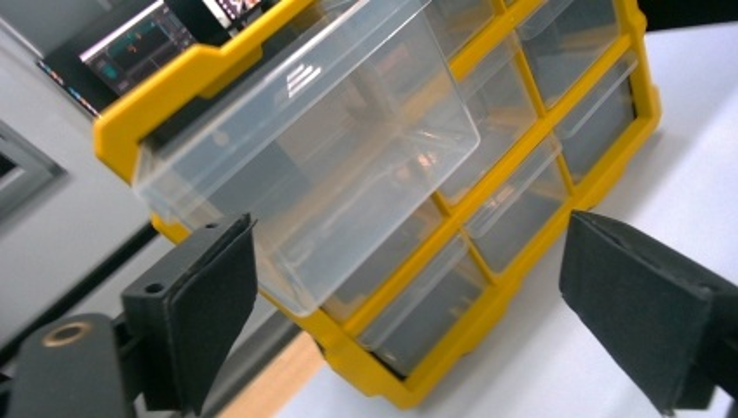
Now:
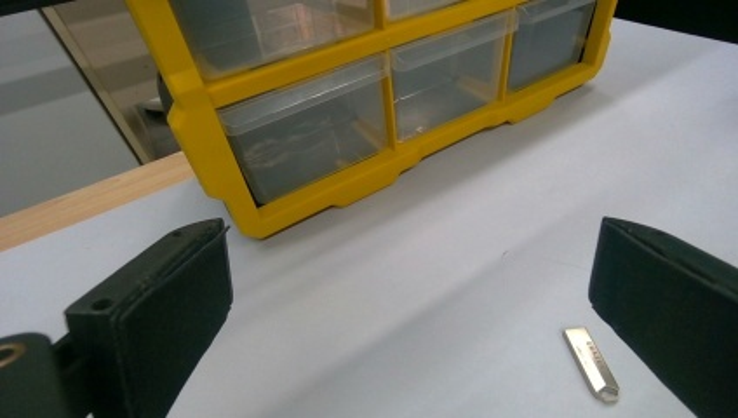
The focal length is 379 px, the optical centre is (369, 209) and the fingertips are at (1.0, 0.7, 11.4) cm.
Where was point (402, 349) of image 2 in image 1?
out of view
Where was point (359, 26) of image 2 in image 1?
[432, 224]
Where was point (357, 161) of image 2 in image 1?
[468, 306]
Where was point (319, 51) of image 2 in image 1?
[413, 256]
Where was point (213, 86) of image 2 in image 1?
[347, 324]
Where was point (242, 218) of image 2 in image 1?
[396, 398]
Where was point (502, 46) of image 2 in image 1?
[554, 159]
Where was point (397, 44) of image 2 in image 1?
[467, 220]
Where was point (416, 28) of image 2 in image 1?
[477, 199]
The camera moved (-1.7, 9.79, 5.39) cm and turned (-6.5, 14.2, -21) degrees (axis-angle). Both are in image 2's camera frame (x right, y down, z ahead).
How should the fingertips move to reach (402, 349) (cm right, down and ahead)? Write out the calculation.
Match in image 1: out of view, so can't triangulate
Depth: about 21.3 cm
Right of the camera = (x - centre x) * depth / focal length = (402 - 369) * 21.3 / 379 = 1.9 cm
Down from the camera = (y - centre y) * depth / focal length = (349 - 209) * 21.3 / 379 = 7.9 cm
From the fingertips = (right, down, depth) - fingertips = (1.9, 7.9, 21.3) - (1.0, 0.7, 11.4) = (0.9, 7.2, 9.9) cm
Would closing now pinch that exact spot? no
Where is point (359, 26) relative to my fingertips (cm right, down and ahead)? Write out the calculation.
Match in image 1: (432, 224)
Lens distortion: small
Without the rotation = (432, 224) rotated by (6.5, -14.2, 21) degrees = (338, 186)
Shift in y = 186 - 26 = 160 px
Pixels from centre = 186 - 209 = -23 px
Depth = (focal length * move down - pixels from centre * move ahead) / shift = (379 * 9.79 - (-23) * 5.39) / 160 = (3710.41 - (-123.97)) / 160 = 3834.38 / 160 = 24.0 cm
Right of the camera = (x - centre x) * depth / focal length = (359 - 369) * 24.0 / 379 = -0.6 cm
Down from the camera = (y - centre y) * depth / focal length = (26 - 209) * 24.0 / 379 = -11.6 cm
From the fingertips = (right, down, depth) - fingertips = (-0.6, -11.6, 24.0) - (1.0, 0.7, 11.4) = (-1.6, -12.3, 12.6) cm
Would closing now pinch that exact spot? no
